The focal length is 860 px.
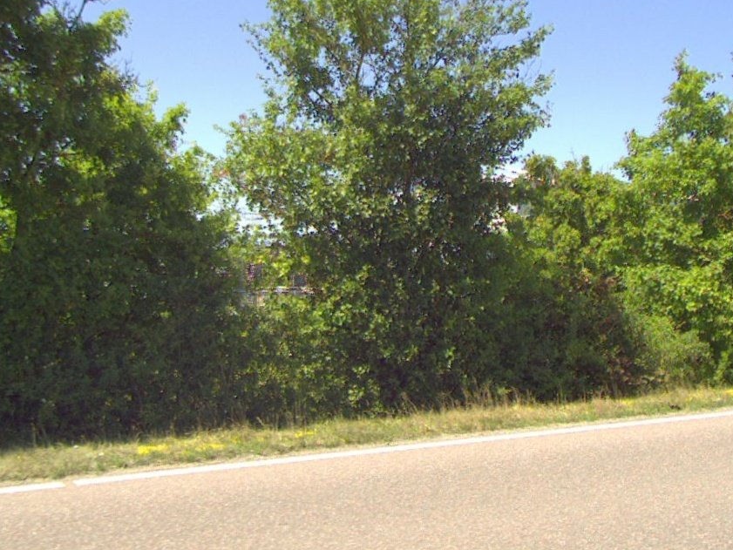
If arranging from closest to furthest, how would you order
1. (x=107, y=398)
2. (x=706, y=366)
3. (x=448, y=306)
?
1. (x=107, y=398)
2. (x=448, y=306)
3. (x=706, y=366)

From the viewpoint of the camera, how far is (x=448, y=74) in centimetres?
1063

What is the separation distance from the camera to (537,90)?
11.4 meters

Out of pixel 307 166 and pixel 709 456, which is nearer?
pixel 709 456

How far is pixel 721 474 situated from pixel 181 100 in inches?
334

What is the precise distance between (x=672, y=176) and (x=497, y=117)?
579cm

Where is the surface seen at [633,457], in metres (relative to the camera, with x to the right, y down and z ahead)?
(2.15, 1.43, 7.29)

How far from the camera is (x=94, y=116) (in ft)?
27.9

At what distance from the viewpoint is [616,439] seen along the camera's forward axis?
7968 mm

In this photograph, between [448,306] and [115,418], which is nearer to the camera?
[115,418]

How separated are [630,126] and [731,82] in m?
2.81

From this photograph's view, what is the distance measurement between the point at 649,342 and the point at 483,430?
6421 mm

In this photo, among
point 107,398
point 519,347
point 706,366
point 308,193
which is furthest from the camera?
point 706,366

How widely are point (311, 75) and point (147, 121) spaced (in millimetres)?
2505

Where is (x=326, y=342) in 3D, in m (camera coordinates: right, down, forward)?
(-0.52, 0.79, 10.66)

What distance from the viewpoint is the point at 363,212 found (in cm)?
1027

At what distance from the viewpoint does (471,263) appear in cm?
1177

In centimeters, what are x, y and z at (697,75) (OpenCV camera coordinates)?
(595, -348, 1636)

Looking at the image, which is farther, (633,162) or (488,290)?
(633,162)

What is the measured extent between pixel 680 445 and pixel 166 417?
4955mm

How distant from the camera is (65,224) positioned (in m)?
8.31

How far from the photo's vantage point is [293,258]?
10497 mm

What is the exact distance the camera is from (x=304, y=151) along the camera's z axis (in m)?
9.92
